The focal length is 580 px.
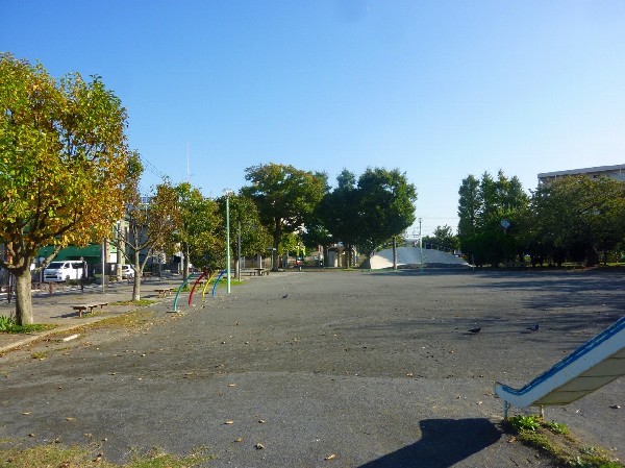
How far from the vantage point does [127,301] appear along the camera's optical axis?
83.6 feet

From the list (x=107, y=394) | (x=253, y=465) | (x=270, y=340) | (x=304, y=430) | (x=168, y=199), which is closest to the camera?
(x=253, y=465)

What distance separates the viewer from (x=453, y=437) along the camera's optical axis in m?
5.84

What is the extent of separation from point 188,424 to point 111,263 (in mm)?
53822

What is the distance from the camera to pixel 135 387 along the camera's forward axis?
8.50 meters

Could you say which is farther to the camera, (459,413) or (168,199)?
(168,199)

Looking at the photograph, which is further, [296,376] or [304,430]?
[296,376]

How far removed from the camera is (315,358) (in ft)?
34.3

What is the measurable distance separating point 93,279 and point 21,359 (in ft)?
110

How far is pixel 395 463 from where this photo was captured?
17.0 ft

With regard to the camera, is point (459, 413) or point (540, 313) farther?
point (540, 313)

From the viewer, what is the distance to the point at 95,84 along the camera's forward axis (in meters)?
15.3

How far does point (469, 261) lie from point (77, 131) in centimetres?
6183

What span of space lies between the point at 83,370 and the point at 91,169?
7.03 meters

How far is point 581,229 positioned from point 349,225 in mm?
31269

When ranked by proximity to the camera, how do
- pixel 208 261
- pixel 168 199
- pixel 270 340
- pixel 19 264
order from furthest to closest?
pixel 208 261 → pixel 168 199 → pixel 19 264 → pixel 270 340

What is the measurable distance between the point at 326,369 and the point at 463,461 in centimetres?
432

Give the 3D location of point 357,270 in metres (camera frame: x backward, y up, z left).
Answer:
(-75.81, -4.79, -5.95)

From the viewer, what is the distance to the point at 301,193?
75562 mm

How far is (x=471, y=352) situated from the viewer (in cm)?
1056

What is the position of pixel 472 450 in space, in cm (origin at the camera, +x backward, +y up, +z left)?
(-546, -205, -151)

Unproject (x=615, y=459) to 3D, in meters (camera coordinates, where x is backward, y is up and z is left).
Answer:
(-5.17, -2.02, -2.71)

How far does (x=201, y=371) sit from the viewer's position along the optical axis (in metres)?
9.59
